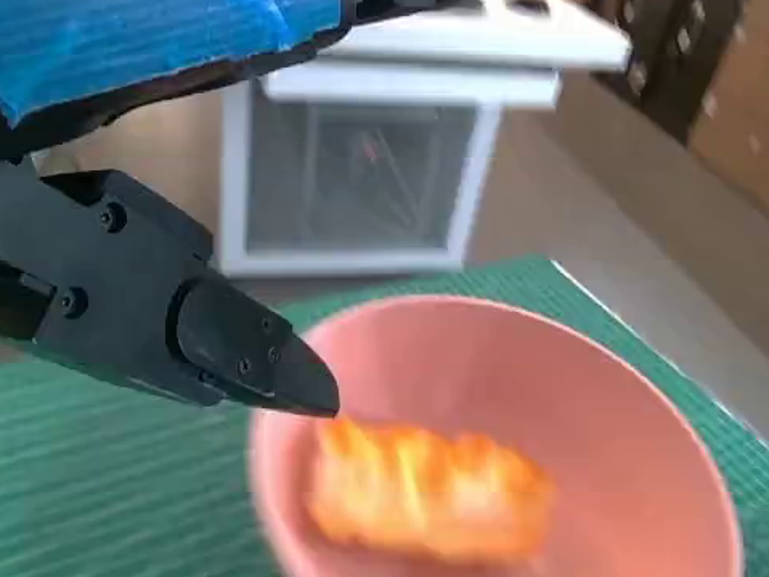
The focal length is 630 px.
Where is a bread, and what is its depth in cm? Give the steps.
Pixel: (398, 489)
Opposite edges: (312, 476), (550, 510)
Size in pixels = √((550 - 312)² + (510 - 476)²) = 240 px
Actual size ≈ 10.5 cm
Depth = focal length · actual size / size in pixels = 630 · 10.5 / 240 = 27.6 cm
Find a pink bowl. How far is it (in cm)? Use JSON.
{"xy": [644, 521], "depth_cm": 28.0}
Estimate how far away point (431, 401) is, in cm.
35.2
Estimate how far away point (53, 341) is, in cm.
7.6
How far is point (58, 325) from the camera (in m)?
0.08
